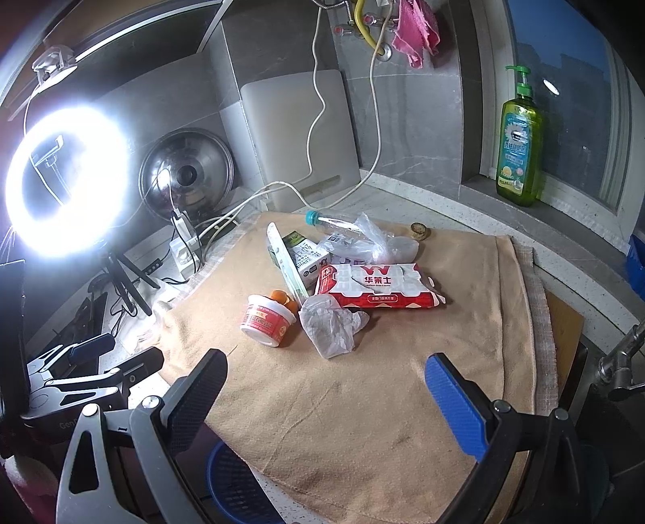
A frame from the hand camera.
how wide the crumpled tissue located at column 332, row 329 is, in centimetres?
7.5 centimetres
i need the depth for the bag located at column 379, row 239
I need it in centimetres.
38.9 centimetres
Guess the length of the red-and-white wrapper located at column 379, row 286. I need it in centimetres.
16.1 centimetres
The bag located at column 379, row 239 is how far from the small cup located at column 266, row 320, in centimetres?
21.6 centimetres
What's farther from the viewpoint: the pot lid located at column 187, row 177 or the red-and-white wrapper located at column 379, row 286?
the pot lid
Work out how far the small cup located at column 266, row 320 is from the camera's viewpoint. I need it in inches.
12.0 inches
